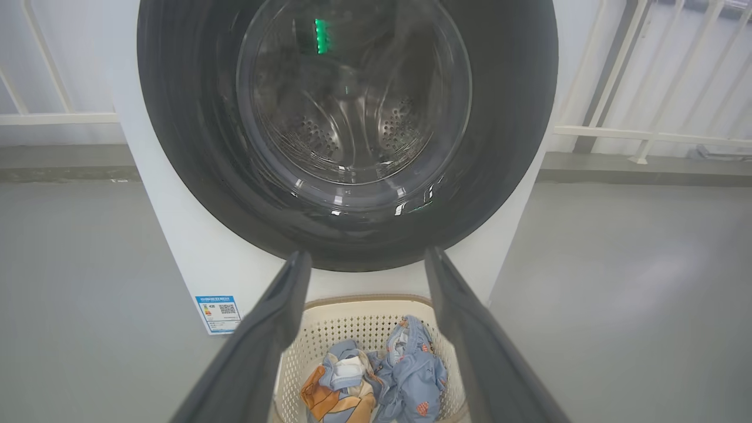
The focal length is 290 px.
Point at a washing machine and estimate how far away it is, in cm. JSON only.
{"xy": [335, 119], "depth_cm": 42.7}
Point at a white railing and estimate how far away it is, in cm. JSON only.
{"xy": [97, 119], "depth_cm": 100.9}
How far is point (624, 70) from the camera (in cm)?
116.2
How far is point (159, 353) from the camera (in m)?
0.55
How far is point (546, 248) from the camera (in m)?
0.89
